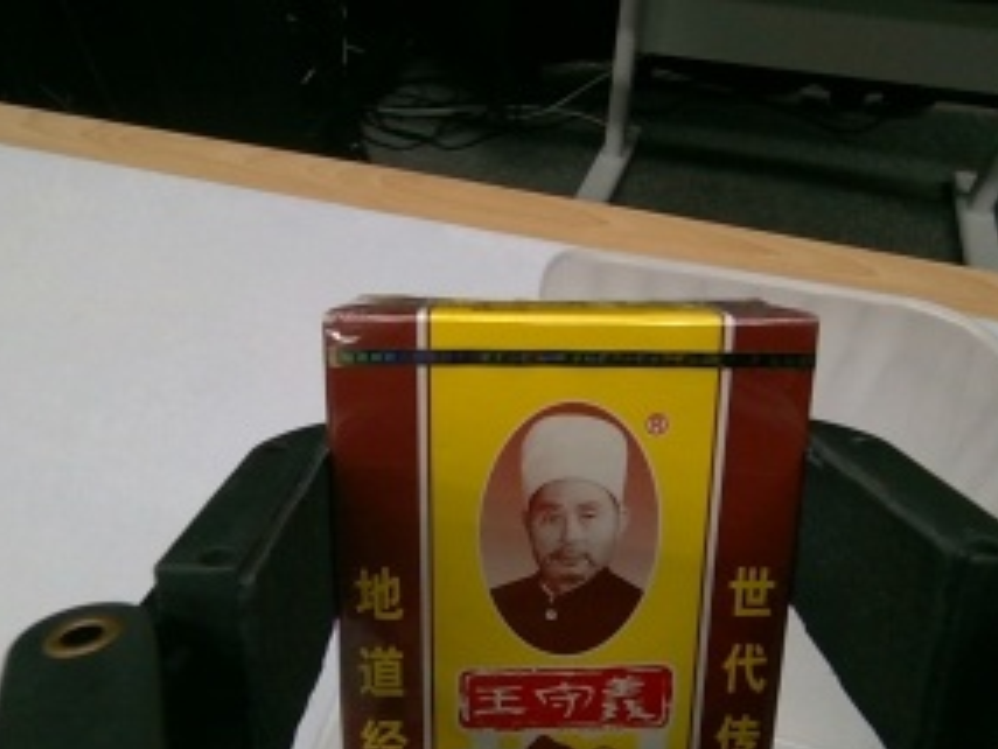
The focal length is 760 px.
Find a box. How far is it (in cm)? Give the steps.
Position in the image: (569, 435)
Opposite edges: (341, 567), (789, 567)
Apparent size = 789 - 341 = 448 px
True size: about 5.4 cm
Depth = focal length * true size / apparent size = 760 * 5.4 / 448 = 9.2 cm
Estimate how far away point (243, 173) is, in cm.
44.2
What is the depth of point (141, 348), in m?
0.327
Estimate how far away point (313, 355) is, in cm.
32.6
